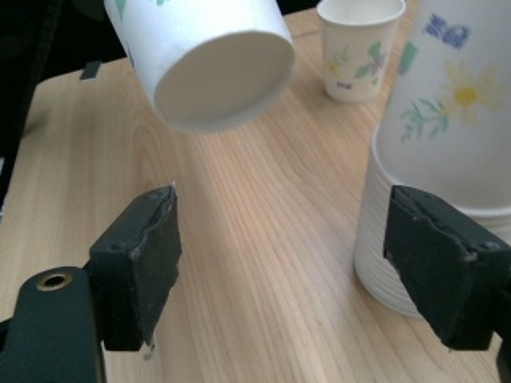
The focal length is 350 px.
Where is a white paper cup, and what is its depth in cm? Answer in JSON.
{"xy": [209, 48], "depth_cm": 10.1}
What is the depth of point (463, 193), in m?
0.12
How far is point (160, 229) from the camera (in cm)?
7.9
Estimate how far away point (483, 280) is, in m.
0.06
